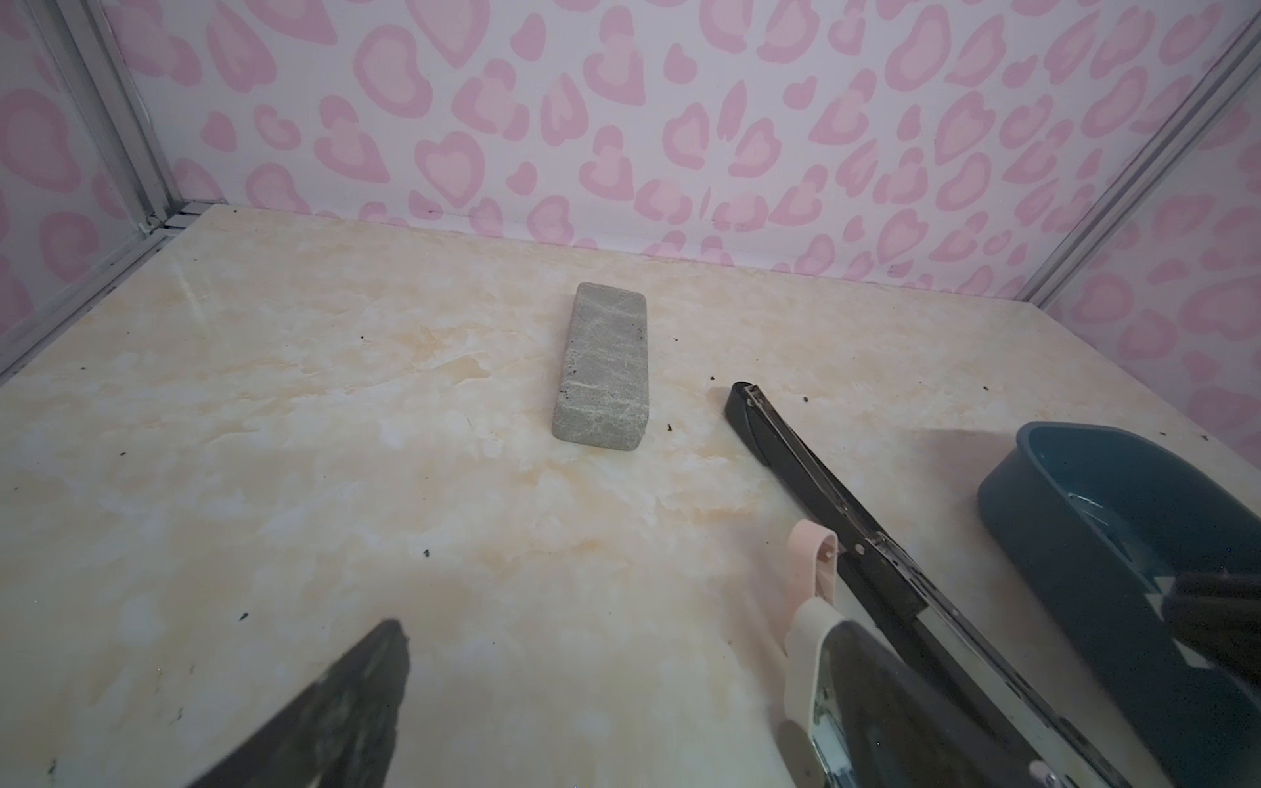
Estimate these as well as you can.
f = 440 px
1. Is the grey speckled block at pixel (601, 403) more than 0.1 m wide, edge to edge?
no
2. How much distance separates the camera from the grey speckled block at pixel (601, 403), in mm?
approx. 304 mm
